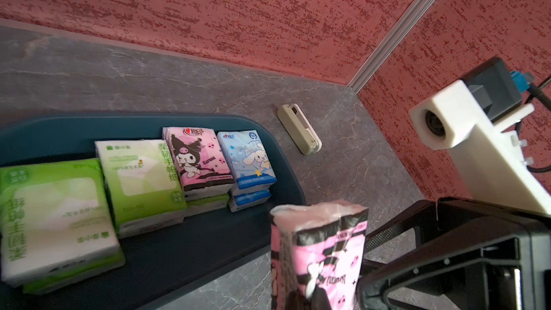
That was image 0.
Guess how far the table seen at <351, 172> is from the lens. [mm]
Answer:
About 485 mm.
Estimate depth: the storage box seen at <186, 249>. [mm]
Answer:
About 233 mm.
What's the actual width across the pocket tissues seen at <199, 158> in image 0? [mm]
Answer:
About 50 mm.
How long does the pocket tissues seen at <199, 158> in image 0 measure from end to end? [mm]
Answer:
About 77 mm.
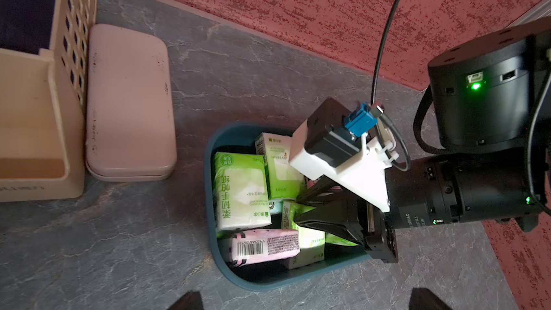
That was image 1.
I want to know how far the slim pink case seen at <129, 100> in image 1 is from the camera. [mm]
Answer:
About 221 mm.
